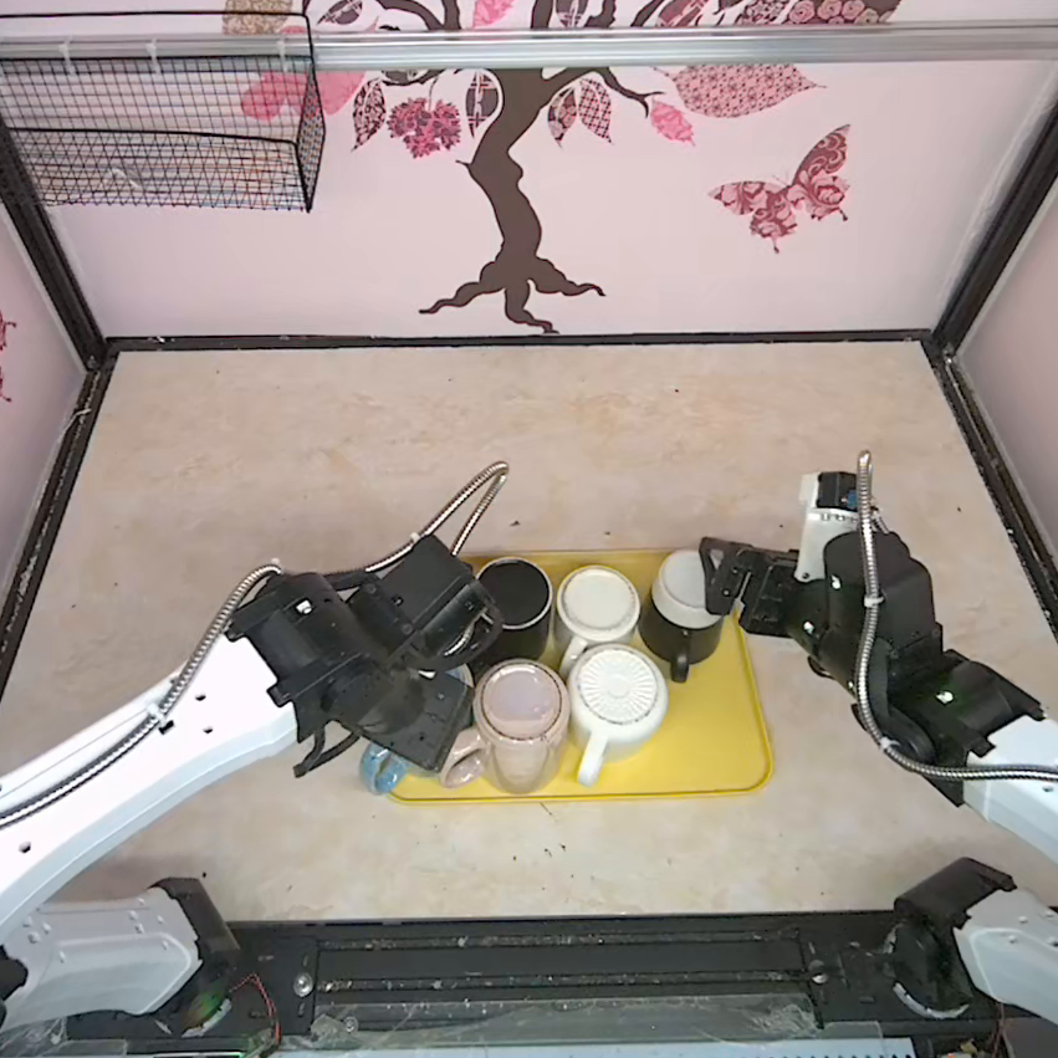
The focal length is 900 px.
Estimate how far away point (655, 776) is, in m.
0.85
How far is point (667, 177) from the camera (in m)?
1.11
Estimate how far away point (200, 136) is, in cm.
81.9
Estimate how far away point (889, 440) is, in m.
1.14
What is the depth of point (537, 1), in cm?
93.1
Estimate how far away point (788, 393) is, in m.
1.19
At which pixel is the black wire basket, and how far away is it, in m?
(32, 107), 0.966 m
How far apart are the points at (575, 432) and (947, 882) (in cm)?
61.9
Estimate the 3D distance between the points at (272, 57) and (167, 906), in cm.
77.9
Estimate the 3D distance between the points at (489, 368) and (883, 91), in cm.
57.1
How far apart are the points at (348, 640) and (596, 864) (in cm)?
44.2
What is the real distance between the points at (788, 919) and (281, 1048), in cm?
44.0
